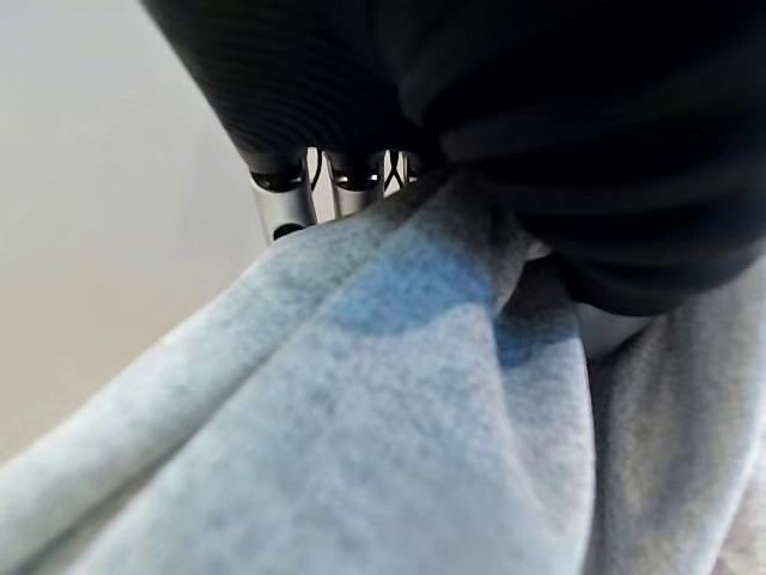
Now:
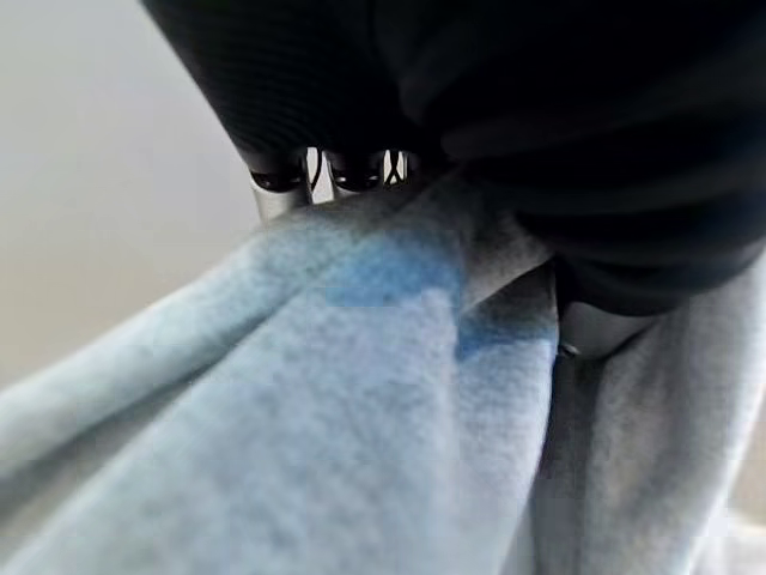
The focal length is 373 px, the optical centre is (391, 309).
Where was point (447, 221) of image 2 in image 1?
moved
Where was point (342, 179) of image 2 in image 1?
on the gripper
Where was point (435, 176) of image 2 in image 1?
on the gripper
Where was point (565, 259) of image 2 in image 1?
on the gripper
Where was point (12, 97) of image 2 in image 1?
out of view
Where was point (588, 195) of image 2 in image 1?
on the gripper
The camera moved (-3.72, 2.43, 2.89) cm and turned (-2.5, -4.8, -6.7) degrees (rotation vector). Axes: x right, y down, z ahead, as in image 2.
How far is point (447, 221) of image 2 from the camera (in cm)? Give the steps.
In image 1: it moved, so can't triangulate
Depth ≈ 8.9 cm
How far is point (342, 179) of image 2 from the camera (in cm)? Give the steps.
In image 1: it moves with the camera, so can't triangulate
Depth ≈ 11.7 cm
